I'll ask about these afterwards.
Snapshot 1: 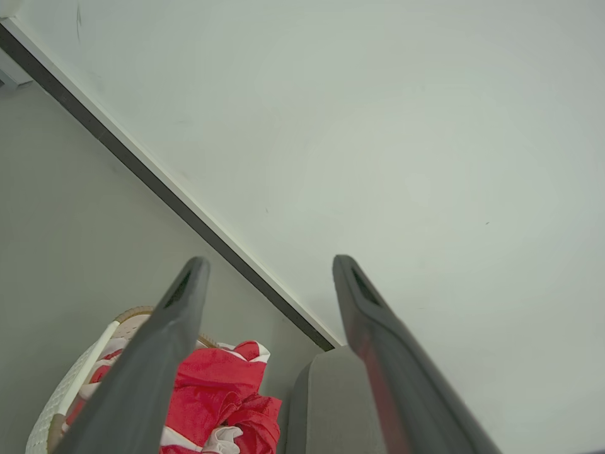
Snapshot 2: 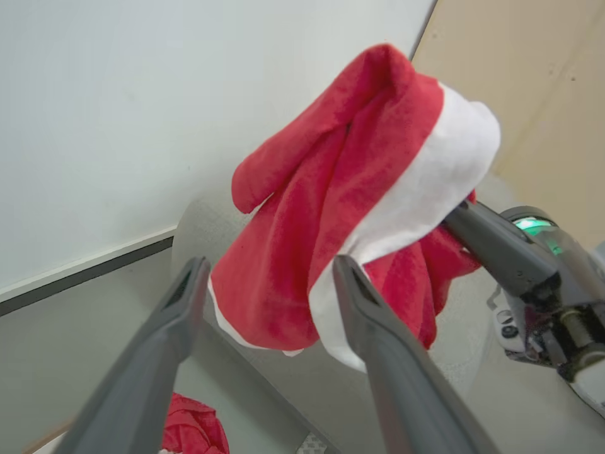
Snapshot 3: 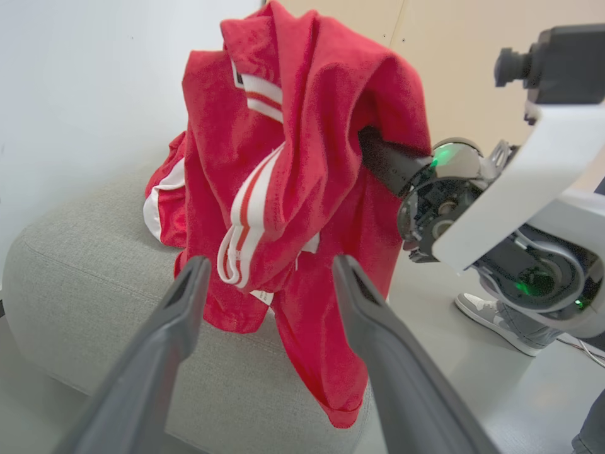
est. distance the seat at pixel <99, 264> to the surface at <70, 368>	7 inches
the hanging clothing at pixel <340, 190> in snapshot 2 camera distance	5 inches
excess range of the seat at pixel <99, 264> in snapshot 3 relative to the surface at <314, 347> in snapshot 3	5 inches
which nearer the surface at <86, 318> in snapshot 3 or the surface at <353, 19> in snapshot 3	the surface at <86, 318> in snapshot 3
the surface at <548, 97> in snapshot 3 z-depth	5 inches
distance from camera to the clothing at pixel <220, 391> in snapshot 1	18 inches
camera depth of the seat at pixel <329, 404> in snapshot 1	25 inches
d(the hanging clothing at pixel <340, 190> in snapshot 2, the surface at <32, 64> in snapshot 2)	23 inches
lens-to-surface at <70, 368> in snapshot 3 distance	15 inches
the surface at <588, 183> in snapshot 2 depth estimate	55 inches
